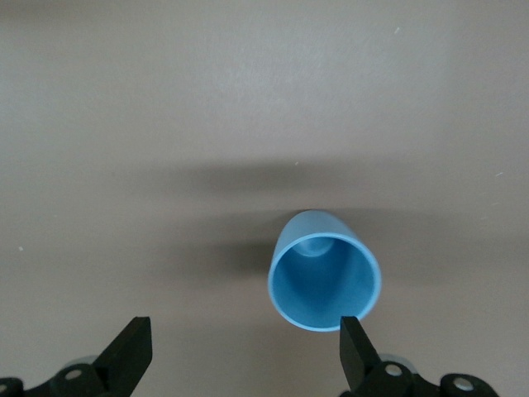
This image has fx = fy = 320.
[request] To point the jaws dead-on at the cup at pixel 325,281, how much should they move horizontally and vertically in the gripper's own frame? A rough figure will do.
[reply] 7cm right, 3cm down
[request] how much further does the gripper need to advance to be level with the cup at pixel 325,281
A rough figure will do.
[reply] 14cm
